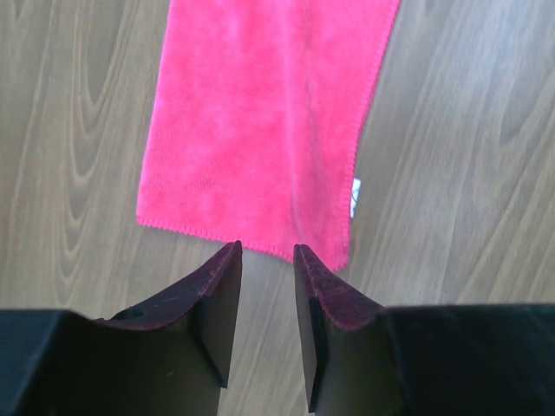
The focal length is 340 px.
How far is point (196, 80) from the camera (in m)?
0.236
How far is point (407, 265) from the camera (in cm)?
22.6
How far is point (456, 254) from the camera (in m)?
0.219
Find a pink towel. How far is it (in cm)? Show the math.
Position in the image: (264, 91)
Opposite edges: (156, 95), (359, 133)
Span in pixels = √((359 − 156)² + (133 − 95)²) = 207 px
True span ≈ 14.3 cm
Depth = focal length × true span ÷ span in pixels = 340 × 14.3 ÷ 207 = 23.5 cm
